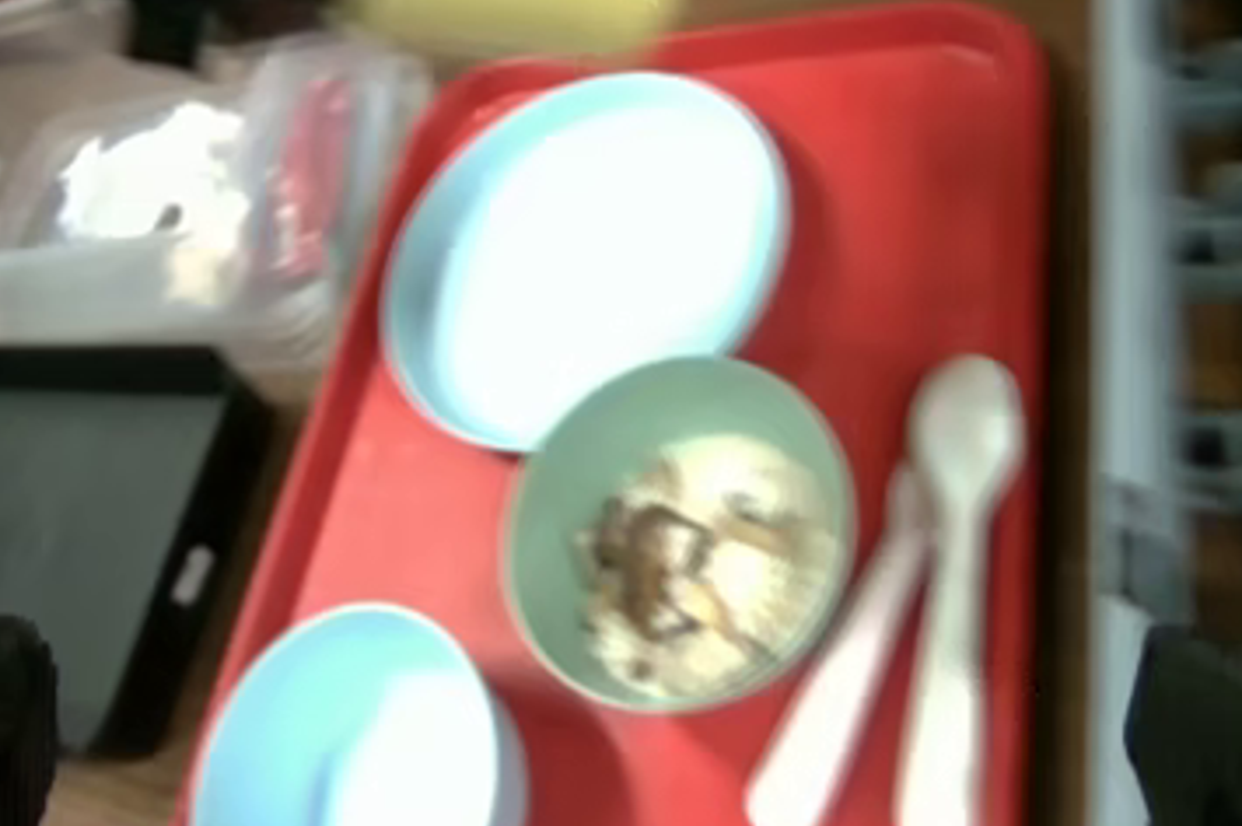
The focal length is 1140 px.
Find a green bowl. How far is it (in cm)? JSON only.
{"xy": [676, 400], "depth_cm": 41.2}
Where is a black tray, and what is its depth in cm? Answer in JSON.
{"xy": [36, 495], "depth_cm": 57.6}
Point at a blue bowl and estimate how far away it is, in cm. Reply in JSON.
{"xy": [365, 789], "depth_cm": 41.5}
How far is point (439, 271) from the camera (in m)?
0.53
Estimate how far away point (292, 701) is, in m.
0.41
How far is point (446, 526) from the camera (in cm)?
46.2
